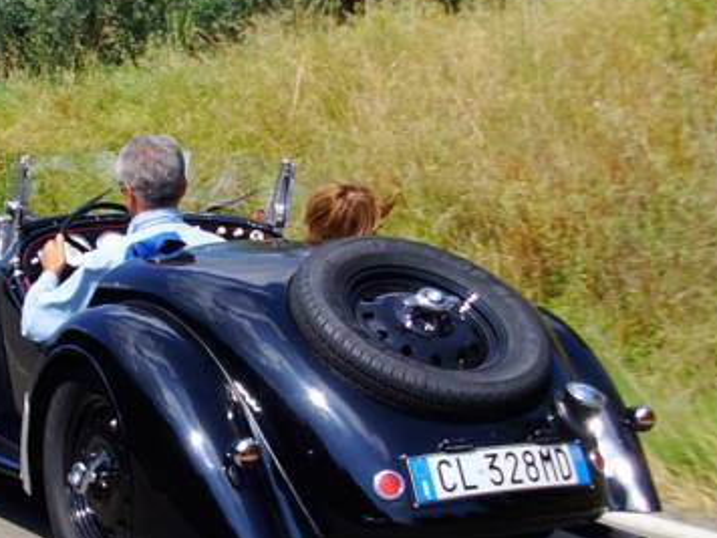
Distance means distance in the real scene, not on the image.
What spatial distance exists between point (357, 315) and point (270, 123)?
8.82 meters

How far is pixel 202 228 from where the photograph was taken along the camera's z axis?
5062 mm

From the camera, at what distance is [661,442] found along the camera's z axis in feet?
18.5

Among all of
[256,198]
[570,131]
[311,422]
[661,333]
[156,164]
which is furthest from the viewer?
[256,198]

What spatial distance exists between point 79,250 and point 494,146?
4685 millimetres

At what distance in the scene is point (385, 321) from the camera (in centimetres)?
377

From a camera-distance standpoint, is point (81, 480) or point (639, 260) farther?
point (639, 260)

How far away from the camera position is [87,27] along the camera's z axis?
26.1m

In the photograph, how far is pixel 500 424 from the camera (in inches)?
141

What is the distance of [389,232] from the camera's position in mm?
9448

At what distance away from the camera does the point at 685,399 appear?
6.34m

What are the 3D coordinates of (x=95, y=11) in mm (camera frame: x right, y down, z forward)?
(-4982, -4895, 26406)

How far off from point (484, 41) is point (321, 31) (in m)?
2.42

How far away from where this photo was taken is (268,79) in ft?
42.3

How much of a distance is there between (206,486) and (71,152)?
11466 mm

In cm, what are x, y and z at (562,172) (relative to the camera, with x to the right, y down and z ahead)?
(120, -57, 839)

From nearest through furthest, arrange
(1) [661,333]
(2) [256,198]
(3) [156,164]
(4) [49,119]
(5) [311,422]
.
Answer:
(5) [311,422], (3) [156,164], (1) [661,333], (2) [256,198], (4) [49,119]

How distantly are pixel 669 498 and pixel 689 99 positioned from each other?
3.81 metres

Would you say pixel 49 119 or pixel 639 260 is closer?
pixel 639 260

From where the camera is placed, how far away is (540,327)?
156 inches

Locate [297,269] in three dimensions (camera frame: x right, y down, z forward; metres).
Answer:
(-0.17, 0.00, 3.94)

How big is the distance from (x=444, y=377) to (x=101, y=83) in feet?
43.0

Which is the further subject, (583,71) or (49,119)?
(49,119)
